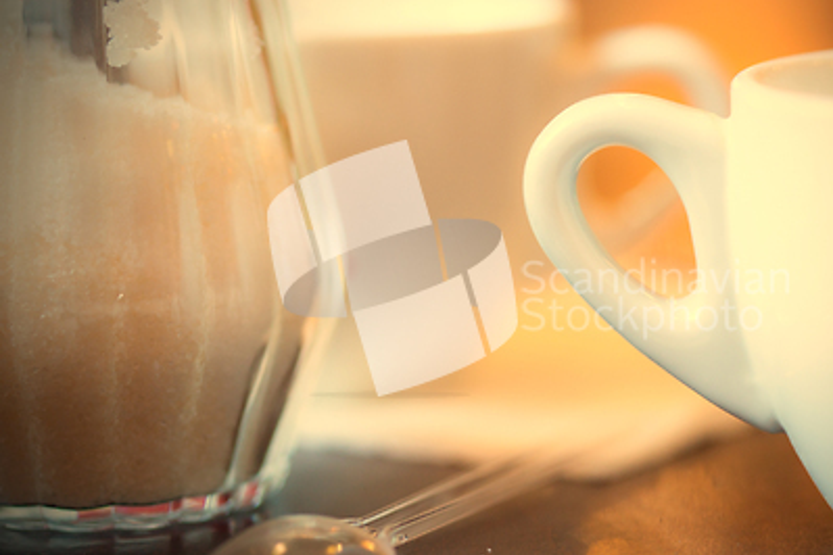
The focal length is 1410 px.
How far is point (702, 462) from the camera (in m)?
0.222
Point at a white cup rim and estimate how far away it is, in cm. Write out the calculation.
Location: (408, 7)
Edges: (291, 1), (573, 3)
Apparent size = √((573 − 291)² + (3 − 1)²) = 282 px
Actual size ≈ 5.2 cm
Distance from the camera = focal length × actual size ÷ apparent size = 1410 × 5.2 ÷ 282 = 26.0 cm
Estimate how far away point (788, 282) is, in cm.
18.4
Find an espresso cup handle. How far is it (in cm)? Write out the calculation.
Location: (596, 266)
Edges: (583, 103), (763, 428)
Apparent size = √((763 − 583)² + (428 − 103)²) = 372 px
Actual size ≈ 5.2 cm
Distance from the camera = focal length × actual size ÷ apparent size = 1410 × 5.2 ÷ 372 = 19.7 cm
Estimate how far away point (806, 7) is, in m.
0.272
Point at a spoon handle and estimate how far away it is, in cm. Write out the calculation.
Location: (462, 495)
Edges: (370, 531), (573, 455)
Apparent size = √((573 − 370)² + (531 − 455)²) = 217 px
Actual size ≈ 3.3 cm
Distance from the camera = focal length × actual size ÷ apparent size = 1410 × 3.3 ÷ 217 = 21.4 cm
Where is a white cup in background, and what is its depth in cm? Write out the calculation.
Location: (466, 86)
Edges: (303, 57), (725, 107)
Apparent size = √((725 − 303)² + (107 − 57)²) = 425 px
Actual size ≈ 7.5 cm
Distance from the camera = focal length × actual size ÷ apparent size = 1410 × 7.5 ÷ 425 = 24.9 cm
